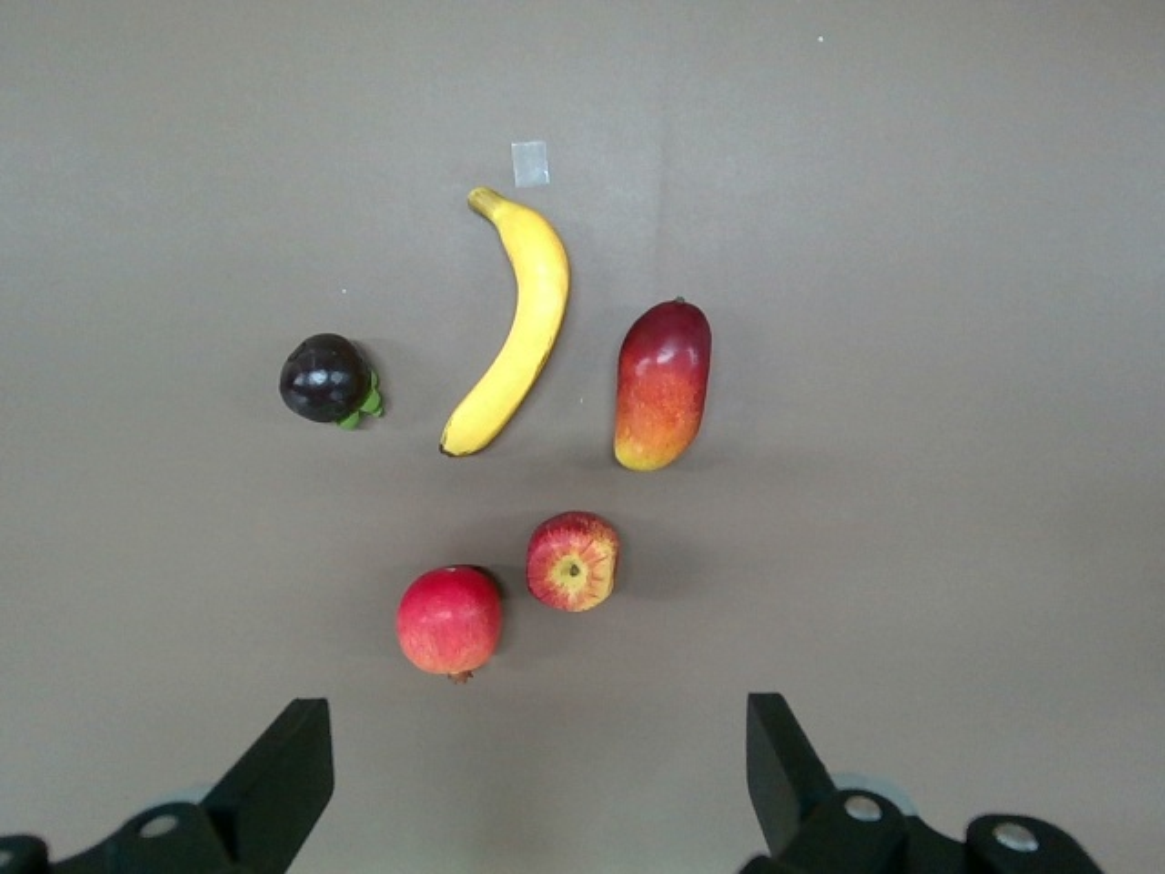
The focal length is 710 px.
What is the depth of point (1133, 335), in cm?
51.5
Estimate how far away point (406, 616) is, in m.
0.510
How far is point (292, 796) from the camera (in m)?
0.130
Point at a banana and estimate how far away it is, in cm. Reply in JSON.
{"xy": [532, 244], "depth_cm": 48.2}
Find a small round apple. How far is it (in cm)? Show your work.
Pixel: (572, 556)
Opposite edges: (564, 608), (579, 511)
Apparent size = sqrt((579 - 564)^2 + (608 - 511)^2) = 98 px
Actual size: about 7.0 cm
Distance = focal length * actual size / apparent size = 710 * 7.0 / 98 = 50.7 cm
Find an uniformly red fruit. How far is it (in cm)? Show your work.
Pixel: (450, 609)
Opposite edges: (449, 567), (449, 674)
Apparent size = 674 - 567 = 107 px
Actual size: about 7.7 cm
Distance = focal length * actual size / apparent size = 710 * 7.7 / 107 = 51.1 cm
